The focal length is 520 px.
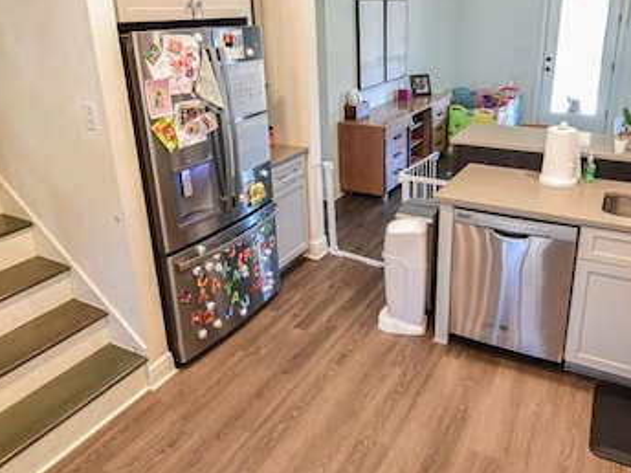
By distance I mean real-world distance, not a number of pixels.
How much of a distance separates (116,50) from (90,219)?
0.80 meters

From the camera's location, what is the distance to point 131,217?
237 cm

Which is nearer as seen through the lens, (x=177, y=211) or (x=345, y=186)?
(x=177, y=211)

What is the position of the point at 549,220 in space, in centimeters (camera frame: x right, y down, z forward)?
(105, -7, 228)

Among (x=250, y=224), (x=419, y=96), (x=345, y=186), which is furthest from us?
(x=419, y=96)

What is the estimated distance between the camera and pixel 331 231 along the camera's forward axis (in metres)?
3.86

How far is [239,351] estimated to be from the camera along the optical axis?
9.60 ft

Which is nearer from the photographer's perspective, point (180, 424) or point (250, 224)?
point (180, 424)

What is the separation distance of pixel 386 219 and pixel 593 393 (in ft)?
7.70

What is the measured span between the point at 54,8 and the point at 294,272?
2164mm

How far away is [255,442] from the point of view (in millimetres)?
2358

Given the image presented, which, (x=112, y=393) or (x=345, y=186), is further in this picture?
(x=345, y=186)

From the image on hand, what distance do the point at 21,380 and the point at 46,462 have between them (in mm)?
363

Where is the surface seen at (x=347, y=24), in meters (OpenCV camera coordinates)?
(0.30, -1.98, 4.70)

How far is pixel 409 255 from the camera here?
2796 mm

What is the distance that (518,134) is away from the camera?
10.0ft

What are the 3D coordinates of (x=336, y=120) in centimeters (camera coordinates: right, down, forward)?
(20, -110, 483)

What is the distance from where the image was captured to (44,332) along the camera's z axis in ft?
8.36

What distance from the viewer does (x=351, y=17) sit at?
4.72 m

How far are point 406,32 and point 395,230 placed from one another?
369 centimetres

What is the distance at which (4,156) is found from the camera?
8.88 feet

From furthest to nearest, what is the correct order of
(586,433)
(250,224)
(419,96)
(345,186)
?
(419,96) > (345,186) > (250,224) > (586,433)

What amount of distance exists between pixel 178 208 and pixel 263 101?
747 millimetres
